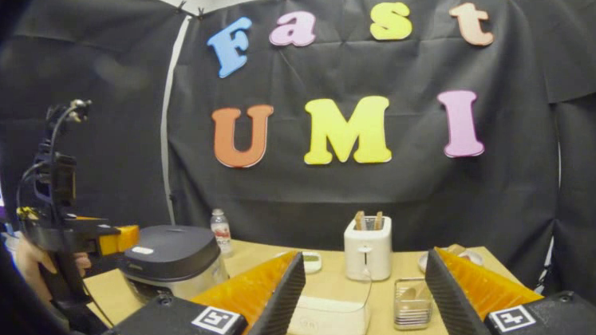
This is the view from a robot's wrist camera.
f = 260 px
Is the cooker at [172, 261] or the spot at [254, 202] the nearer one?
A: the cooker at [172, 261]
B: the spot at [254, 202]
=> A
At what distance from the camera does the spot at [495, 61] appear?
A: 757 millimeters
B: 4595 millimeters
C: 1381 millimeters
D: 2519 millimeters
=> A
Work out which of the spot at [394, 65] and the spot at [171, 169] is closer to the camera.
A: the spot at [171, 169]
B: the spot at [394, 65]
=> B
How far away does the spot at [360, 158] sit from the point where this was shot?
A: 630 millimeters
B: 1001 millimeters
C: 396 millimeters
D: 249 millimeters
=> B
